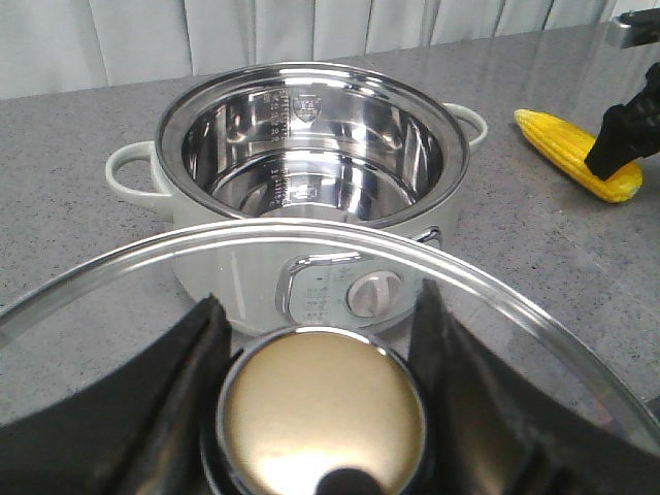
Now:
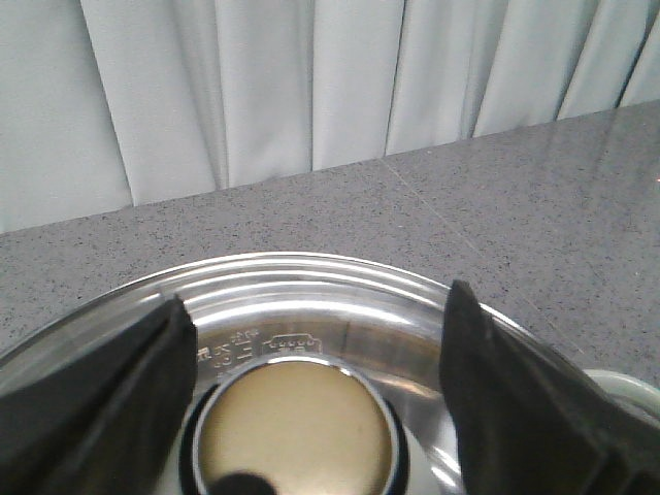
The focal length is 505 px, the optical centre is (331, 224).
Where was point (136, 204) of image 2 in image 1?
[195, 74]
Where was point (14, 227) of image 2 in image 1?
[118, 81]
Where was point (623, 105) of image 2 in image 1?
[546, 29]
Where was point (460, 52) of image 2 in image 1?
out of view
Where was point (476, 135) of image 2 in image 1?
[432, 43]
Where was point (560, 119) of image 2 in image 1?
[496, 36]
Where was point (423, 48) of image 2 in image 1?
out of view
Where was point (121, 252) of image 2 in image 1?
hidden
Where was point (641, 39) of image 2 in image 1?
out of view
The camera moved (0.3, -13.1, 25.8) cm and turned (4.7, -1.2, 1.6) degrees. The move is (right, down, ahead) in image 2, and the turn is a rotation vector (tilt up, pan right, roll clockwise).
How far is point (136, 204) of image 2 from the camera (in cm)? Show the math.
In image 1: (195, 74)
Lens distortion: small
With the camera's turn undone = (195, 74) rotated by (-4.7, 1.2, -1.6) degrees = (205, 122)
Parallax in y = 122 - 204 = -82 px
Pixels from centre = 122 - 224 = -102 px
Depth = (focal length * move down - pixels from centre * move ahead) / parallax = (505 * (-13.1) - (-102) * 25.8) / (-82) = (-6615.5 - (-2631.6)) / (-82) = -3983.9 / (-82) = 48.6 cm
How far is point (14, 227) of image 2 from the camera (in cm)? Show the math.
In image 1: (118, 81)
Lens distortion: small
With the camera's turn undone = (118, 81) rotated by (-4.7, 1.2, -1.6) degrees = (131, 131)
Parallax in x = 131 - 14 = 117 px
Pixels from centre = 131 - 331 = -200 px
Depth = (focal length * move right - pixels from centre * move ahead) / parallax = (505 * 0.3 - (-200) * 25.8) / 117 = (151.5 - (-5160)) / 117 = 5311.5 / 117 = 45.4 cm
